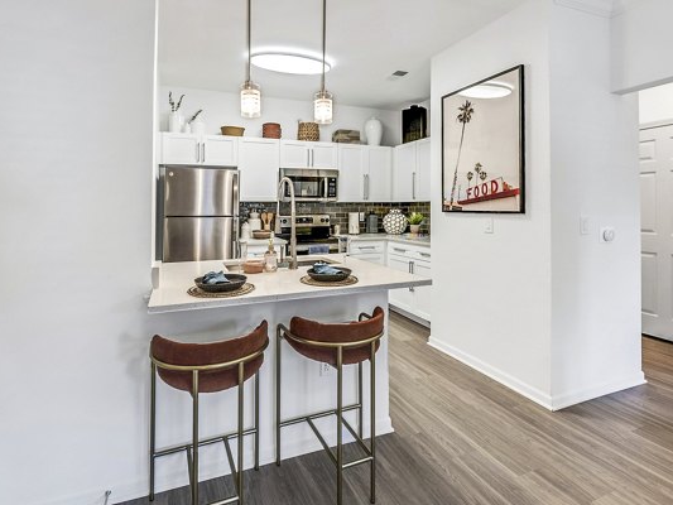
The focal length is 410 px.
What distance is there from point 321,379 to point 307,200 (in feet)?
10.1

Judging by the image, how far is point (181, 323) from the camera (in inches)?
73.1

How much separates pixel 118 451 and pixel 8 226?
1.04 metres

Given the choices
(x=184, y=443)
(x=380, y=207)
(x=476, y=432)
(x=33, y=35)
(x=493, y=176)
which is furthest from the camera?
(x=380, y=207)

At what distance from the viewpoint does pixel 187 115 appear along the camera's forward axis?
4.69 m

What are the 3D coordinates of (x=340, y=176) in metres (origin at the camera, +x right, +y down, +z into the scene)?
(0.05, -0.97, 5.16)

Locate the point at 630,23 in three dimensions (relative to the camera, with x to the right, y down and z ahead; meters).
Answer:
(1.86, -1.45, 2.54)

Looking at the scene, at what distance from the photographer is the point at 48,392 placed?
169 cm

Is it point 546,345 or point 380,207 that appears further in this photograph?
point 380,207

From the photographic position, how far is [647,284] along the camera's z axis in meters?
3.82

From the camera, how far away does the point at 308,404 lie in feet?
6.98

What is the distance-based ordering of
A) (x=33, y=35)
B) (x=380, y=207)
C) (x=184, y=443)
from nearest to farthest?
(x=33, y=35) < (x=184, y=443) < (x=380, y=207)

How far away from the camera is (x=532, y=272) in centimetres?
268

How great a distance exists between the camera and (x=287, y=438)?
210 cm

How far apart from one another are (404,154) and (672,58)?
9.89ft

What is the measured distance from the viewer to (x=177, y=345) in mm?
1548

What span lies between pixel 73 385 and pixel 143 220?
743 mm

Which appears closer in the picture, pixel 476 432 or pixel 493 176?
pixel 476 432

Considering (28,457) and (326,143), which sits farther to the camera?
(326,143)

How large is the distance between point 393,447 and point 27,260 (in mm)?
1903

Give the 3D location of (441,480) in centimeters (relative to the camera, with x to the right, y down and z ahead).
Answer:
(49, 107, 190)

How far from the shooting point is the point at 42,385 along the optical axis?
1.68 meters

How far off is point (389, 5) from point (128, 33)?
1762mm
